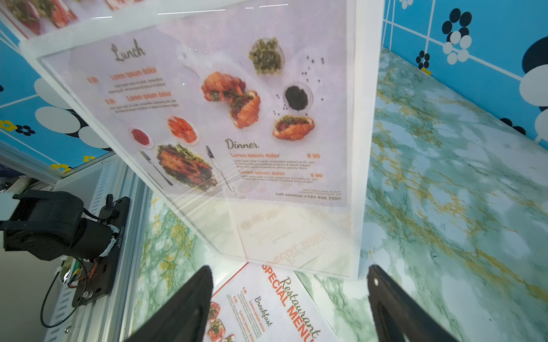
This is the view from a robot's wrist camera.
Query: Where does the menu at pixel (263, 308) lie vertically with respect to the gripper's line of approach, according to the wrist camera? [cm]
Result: 20.2 cm down
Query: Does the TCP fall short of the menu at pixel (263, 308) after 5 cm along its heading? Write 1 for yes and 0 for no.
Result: 1
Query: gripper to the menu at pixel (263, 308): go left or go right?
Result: left
